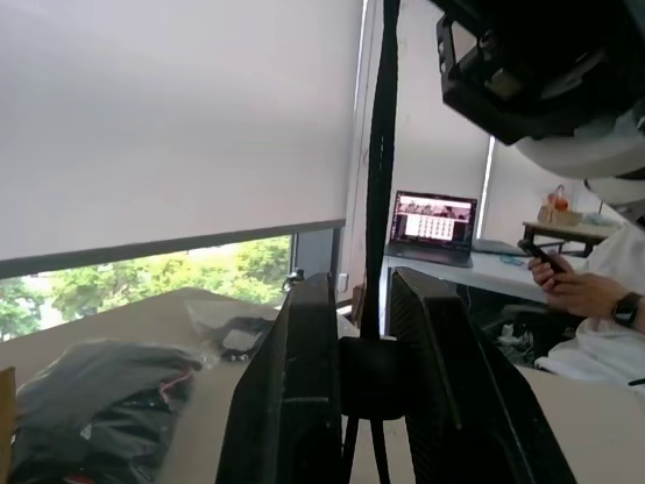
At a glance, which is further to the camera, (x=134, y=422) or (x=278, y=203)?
(x=278, y=203)

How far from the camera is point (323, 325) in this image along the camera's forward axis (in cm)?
7.6

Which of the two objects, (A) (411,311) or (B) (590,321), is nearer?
(A) (411,311)

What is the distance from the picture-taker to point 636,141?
105 millimetres

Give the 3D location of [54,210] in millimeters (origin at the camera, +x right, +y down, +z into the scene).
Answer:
(-427, -51, 724)

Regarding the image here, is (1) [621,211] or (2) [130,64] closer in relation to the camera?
(1) [621,211]

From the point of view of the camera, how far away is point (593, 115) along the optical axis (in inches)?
4.58

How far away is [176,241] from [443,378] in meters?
0.946

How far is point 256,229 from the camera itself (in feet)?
3.889

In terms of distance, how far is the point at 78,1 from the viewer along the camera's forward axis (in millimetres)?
700

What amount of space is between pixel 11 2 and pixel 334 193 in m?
1.016

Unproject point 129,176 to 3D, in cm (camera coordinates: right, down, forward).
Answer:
(-34.9, -11.9, 83.0)

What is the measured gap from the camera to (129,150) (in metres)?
0.820

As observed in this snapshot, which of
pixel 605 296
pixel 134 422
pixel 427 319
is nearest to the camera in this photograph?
pixel 427 319

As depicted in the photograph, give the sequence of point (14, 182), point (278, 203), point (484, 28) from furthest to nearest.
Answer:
point (278, 203)
point (14, 182)
point (484, 28)

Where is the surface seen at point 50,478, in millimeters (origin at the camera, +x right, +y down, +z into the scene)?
(-178, 155, 292)

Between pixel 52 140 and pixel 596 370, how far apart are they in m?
1.053

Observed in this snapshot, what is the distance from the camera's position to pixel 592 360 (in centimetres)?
90.5

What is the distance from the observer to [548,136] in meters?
0.136

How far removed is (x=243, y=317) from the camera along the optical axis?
645mm

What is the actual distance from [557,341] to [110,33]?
111.3 cm

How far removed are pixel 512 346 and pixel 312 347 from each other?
117.9 centimetres

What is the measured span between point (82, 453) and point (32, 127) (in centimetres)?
55.0
